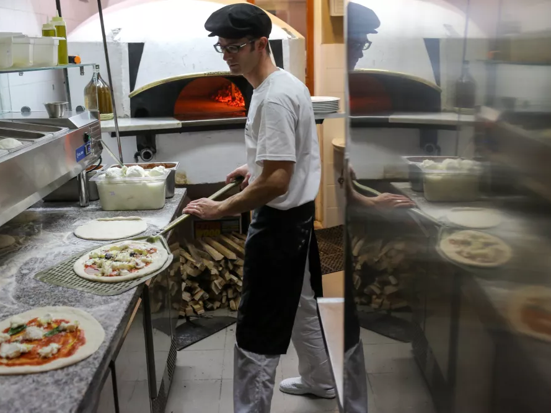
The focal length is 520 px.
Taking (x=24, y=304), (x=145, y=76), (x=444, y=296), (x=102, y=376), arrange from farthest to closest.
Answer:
(x=145, y=76)
(x=24, y=304)
(x=102, y=376)
(x=444, y=296)

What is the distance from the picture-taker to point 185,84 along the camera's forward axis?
3.55 m

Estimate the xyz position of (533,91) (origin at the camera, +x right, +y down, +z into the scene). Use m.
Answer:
(0.12, -0.05, 0.24)

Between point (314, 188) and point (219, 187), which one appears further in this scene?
point (219, 187)

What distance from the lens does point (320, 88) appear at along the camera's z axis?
4.63 metres

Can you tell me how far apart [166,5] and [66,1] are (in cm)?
73

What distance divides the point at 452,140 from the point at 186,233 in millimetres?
3320

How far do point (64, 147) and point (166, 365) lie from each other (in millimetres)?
1108

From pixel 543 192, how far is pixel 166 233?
2028 millimetres

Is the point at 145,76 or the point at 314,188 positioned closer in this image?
the point at 314,188

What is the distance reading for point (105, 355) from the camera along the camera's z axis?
1.29 meters

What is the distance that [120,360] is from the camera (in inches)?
61.1

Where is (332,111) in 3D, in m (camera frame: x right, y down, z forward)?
(0.40, -0.67, 3.62)

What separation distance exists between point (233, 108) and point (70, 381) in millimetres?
2833

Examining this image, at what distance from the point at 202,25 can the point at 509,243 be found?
3.61 m

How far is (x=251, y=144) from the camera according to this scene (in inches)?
82.7

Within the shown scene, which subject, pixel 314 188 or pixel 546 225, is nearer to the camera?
pixel 546 225

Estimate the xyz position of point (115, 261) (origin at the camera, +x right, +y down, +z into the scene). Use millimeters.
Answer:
(-566, 195, 1843)

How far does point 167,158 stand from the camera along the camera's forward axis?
11.2 feet

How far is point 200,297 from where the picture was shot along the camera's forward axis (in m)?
3.43

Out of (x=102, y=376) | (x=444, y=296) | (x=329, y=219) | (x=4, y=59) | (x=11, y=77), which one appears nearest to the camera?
(x=444, y=296)

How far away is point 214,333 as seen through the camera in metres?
3.22

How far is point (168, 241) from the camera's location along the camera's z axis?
2.28m
